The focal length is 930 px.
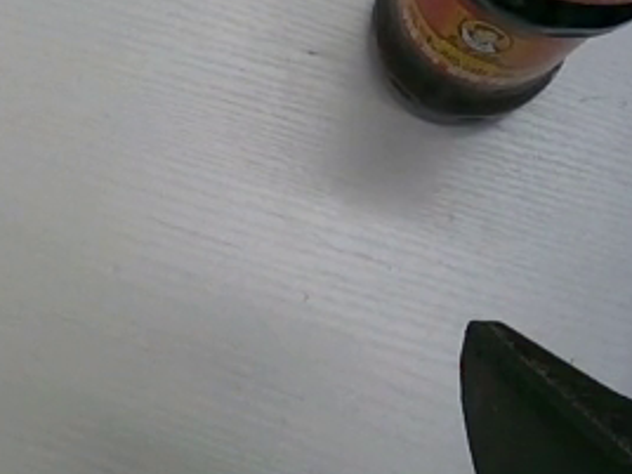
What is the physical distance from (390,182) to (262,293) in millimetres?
59

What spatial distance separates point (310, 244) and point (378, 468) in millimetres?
80

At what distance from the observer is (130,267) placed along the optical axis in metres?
0.316

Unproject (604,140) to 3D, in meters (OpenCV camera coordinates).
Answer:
(0.101, -0.034, 0.336)

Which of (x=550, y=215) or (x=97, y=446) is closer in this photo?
(x=97, y=446)

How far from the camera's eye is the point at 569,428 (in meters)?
0.103

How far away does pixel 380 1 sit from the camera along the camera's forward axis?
12.15 inches

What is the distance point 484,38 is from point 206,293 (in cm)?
12.8

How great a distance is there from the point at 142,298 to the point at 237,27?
0.333 feet

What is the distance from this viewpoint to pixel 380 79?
13.03 inches

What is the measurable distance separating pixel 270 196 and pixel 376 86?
55 mm

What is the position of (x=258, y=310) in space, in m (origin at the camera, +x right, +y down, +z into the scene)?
(-0.020, 0.025, 0.319)

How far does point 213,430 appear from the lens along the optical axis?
0.313 metres

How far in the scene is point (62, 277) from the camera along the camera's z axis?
1.030 feet

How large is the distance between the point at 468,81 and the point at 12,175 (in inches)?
6.16

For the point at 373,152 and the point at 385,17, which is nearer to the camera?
the point at 385,17

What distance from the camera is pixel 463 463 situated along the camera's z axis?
0.320m

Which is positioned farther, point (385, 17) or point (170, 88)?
point (170, 88)

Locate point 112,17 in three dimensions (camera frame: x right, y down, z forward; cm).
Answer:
(-7.3, -7.8, 32.4)

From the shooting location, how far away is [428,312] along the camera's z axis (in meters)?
0.324

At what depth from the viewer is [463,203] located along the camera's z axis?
0.329m
